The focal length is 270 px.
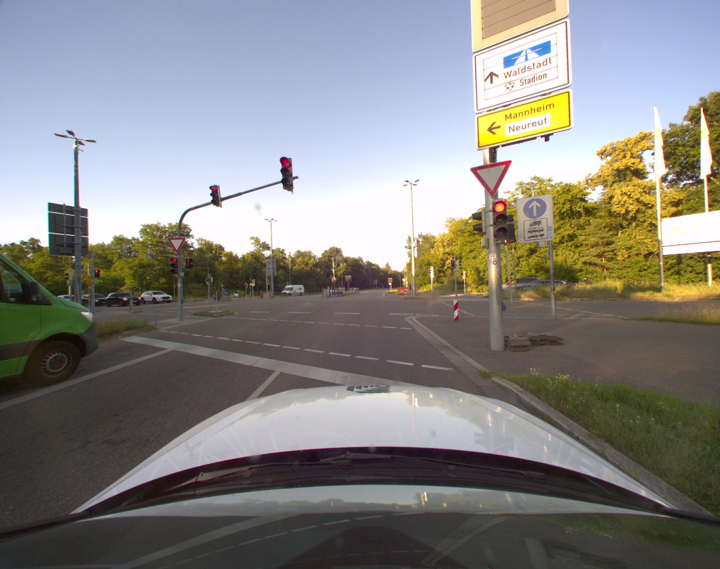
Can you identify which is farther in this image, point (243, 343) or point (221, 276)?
point (221, 276)

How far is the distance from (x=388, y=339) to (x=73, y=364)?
631 cm

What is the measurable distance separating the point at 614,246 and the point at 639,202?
5542 millimetres

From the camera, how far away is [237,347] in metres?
6.80

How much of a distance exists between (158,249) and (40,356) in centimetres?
8193

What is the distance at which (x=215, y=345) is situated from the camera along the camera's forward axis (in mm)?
7097

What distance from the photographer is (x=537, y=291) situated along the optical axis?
60.8ft

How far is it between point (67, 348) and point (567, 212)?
53.4 meters

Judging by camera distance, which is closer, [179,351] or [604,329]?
[179,351]

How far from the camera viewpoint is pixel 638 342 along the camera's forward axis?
5749 millimetres

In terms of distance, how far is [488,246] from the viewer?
599cm

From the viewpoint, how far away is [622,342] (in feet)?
19.2

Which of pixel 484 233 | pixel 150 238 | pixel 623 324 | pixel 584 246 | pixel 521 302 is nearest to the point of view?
pixel 484 233

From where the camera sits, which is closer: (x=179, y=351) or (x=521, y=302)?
(x=179, y=351)

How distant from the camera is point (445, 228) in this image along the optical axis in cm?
6902

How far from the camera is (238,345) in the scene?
6.98 m

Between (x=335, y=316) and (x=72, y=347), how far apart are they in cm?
914

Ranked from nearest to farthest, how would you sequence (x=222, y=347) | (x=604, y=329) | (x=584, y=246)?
1. (x=222, y=347)
2. (x=604, y=329)
3. (x=584, y=246)

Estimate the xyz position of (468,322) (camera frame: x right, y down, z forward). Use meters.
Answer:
(3.72, 1.41, 9.73)

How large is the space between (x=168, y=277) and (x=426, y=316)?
238 ft

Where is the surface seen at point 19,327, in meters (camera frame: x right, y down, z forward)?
(-5.04, 0.64, 3.93)

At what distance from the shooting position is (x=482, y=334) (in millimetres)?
7578

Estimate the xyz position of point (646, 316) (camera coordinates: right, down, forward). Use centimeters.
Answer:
(948, 110, 908)
